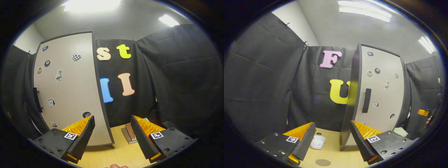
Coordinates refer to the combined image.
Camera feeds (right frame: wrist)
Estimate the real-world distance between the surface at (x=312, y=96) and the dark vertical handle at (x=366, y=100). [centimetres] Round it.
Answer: 73 cm.
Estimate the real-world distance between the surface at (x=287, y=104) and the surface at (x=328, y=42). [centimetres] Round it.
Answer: 191 cm.
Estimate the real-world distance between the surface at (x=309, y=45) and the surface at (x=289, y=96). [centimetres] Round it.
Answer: 116 cm.
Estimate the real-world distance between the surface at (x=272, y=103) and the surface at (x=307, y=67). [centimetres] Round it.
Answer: 73 cm.
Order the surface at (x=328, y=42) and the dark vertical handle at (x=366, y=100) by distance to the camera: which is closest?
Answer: The dark vertical handle at (x=366, y=100).
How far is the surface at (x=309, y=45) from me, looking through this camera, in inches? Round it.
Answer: 50 in.
